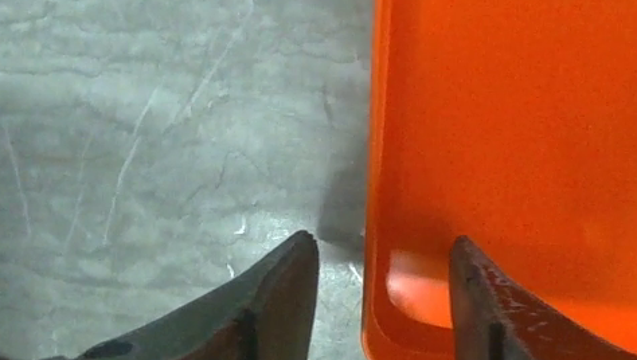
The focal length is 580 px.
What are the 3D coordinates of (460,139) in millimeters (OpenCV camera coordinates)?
(35, -10, 141)

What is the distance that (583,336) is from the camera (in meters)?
0.08

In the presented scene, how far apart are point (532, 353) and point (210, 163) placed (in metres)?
0.11

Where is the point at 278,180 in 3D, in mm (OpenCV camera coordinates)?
(-10, 0, 158)

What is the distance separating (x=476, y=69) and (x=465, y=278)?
0.05 m

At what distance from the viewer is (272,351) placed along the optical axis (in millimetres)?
104

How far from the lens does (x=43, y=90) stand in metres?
0.17

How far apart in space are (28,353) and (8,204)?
51mm

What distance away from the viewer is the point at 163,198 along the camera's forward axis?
168mm

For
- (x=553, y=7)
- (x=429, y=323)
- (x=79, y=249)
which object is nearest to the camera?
(x=553, y=7)

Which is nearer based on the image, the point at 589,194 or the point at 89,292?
the point at 589,194

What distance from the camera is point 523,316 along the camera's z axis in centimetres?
8.8

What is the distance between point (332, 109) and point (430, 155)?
0.090 ft

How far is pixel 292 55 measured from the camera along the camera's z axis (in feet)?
0.48

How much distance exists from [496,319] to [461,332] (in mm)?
30

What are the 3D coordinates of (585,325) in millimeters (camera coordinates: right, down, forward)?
(72, 40, 148)

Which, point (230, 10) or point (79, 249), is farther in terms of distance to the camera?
point (79, 249)

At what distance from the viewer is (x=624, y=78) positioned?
0.13m

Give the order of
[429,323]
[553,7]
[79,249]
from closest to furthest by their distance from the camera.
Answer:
[553,7] < [429,323] < [79,249]

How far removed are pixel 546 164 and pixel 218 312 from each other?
8.7cm

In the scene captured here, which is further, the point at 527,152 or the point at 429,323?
the point at 429,323

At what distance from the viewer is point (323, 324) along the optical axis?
6.63 inches

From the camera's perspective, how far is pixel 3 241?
0.18m
